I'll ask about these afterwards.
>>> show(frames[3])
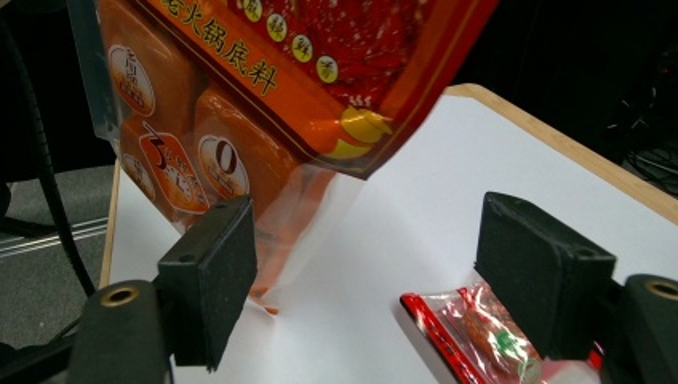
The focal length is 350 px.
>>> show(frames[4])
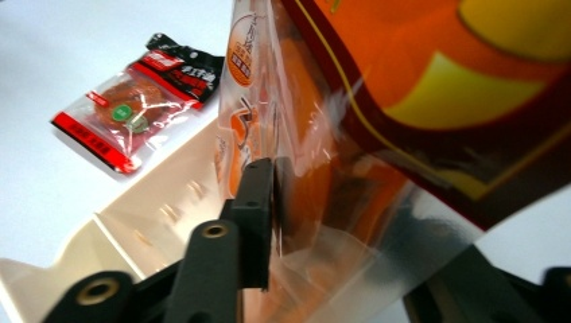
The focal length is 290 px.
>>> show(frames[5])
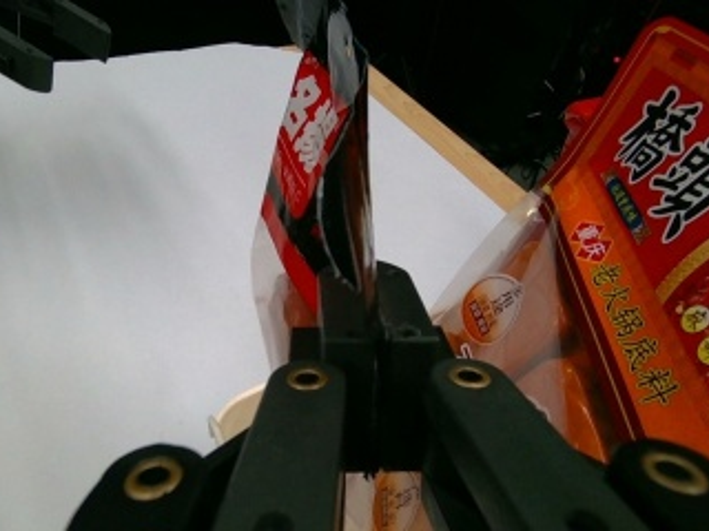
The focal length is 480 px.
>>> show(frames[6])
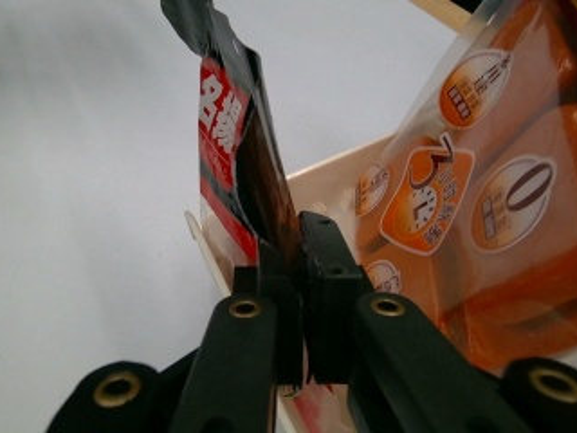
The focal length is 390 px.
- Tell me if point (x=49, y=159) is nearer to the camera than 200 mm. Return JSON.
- {"answer": false}
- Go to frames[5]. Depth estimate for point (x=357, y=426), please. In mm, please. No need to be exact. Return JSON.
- {"answer_mm": 80}
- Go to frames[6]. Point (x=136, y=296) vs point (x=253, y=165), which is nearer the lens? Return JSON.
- {"answer": "point (x=253, y=165)"}
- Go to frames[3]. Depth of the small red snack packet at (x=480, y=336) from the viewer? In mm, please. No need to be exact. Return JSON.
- {"answer_mm": 234}
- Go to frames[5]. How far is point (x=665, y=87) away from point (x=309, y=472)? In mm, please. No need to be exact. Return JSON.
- {"answer_mm": 212}
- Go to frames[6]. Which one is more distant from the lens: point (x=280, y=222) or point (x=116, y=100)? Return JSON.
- {"answer": "point (x=116, y=100)"}
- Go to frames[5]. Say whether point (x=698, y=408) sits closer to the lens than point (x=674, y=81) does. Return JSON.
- {"answer": true}
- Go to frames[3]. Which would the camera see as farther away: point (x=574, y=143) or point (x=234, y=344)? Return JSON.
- {"answer": "point (x=574, y=143)"}
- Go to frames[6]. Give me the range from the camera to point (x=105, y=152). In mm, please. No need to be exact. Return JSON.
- {"answer_mm": 304}
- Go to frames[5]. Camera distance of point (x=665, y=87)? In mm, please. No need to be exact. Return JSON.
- {"answer_mm": 196}
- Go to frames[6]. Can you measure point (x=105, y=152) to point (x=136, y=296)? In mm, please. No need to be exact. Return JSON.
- {"answer_mm": 132}
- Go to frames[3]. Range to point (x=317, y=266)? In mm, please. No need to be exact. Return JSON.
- {"answer_mm": 298}
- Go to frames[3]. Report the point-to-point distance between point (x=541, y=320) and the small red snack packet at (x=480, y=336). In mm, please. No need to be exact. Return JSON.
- {"answer_mm": 179}
